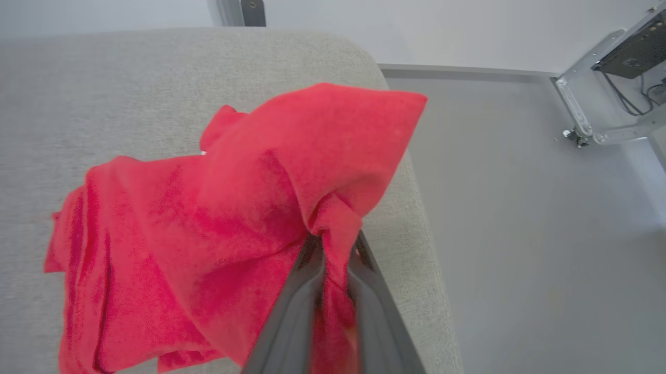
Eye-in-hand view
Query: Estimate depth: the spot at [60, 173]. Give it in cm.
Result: About 20.2 cm.
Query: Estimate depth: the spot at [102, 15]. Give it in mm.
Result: About 407 mm.
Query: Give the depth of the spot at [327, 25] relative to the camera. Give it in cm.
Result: About 61.0 cm.
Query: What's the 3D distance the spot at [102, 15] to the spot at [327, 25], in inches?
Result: About 17.2 in.
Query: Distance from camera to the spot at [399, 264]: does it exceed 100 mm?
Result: Yes.
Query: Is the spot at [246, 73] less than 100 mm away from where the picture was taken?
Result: No.
